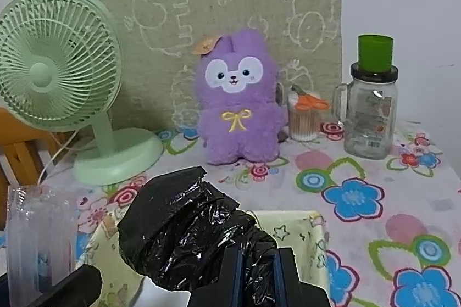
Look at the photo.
How far does the black plastic bag located at (177, 229) lie from the point of view of this shot? Answer in centimeters.
The black plastic bag located at (177, 229) sits about 12.8 centimeters away.
Estimate depth: the purple plush toy located at (242, 120). Answer in centimeters.
Looks like 49.9 centimeters.
Verify: width of the purple plush toy located at (242, 120) > 7.9 centimeters?
Yes.
